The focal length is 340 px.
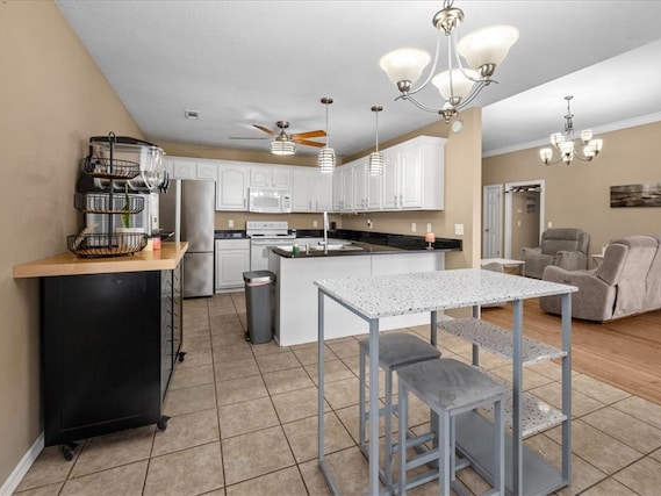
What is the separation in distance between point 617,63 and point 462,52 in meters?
3.06

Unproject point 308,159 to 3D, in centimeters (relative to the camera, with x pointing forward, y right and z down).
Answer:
(680, -43, -178)

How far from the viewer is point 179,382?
2594 mm

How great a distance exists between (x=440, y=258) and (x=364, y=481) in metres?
2.90

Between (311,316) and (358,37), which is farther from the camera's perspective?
(311,316)

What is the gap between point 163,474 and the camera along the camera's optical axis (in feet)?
5.45

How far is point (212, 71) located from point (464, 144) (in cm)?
276

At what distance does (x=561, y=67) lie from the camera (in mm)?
2798

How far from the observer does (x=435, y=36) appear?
2371mm

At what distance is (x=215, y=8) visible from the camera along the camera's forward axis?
2.13m

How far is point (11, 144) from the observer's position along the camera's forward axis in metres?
1.58

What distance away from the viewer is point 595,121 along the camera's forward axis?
5.38m

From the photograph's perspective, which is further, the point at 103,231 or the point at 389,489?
the point at 103,231

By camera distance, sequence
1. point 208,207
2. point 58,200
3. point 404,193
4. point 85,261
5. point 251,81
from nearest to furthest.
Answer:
point 85,261, point 58,200, point 251,81, point 404,193, point 208,207

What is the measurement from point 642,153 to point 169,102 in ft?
22.7

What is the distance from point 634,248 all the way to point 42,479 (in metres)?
5.22

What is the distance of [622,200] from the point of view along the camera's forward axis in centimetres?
545

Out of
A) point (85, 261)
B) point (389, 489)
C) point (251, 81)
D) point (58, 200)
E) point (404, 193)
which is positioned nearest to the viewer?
point (389, 489)

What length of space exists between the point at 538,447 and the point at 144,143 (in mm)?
3039

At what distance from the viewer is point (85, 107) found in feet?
8.57

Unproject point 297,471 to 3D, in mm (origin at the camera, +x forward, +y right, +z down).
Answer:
(1671, -158, 1101)

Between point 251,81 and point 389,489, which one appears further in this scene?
point 251,81

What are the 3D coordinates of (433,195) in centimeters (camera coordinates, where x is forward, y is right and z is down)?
(415, 129, -65)
